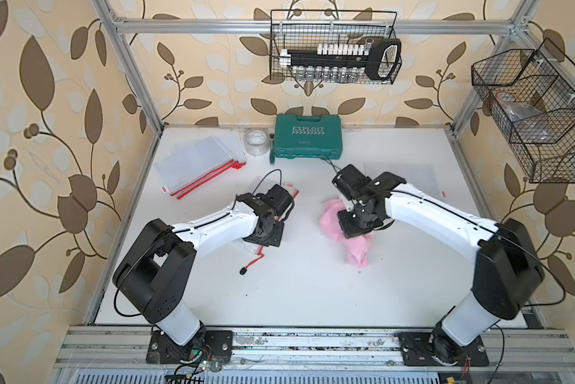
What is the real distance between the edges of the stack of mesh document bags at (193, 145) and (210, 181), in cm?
17.0
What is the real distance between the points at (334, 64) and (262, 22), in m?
0.25
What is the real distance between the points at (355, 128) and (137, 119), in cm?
82.3
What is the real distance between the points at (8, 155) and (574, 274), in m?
1.29
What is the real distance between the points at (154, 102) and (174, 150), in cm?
20.3
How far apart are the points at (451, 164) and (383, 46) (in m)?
0.55
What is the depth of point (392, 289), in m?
0.86
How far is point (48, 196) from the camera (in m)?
0.72
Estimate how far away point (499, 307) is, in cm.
46.9
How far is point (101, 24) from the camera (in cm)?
91.3
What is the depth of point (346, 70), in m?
0.88
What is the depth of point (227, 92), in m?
1.14
